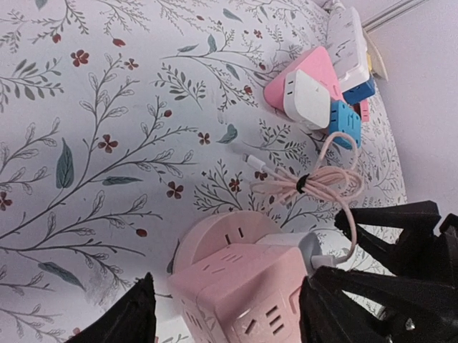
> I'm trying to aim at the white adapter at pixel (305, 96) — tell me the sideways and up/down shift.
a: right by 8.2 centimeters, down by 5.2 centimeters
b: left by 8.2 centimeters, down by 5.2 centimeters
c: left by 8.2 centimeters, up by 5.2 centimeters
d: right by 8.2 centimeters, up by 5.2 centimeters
d
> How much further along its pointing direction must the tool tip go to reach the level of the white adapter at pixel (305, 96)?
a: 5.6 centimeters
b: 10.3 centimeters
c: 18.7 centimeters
c
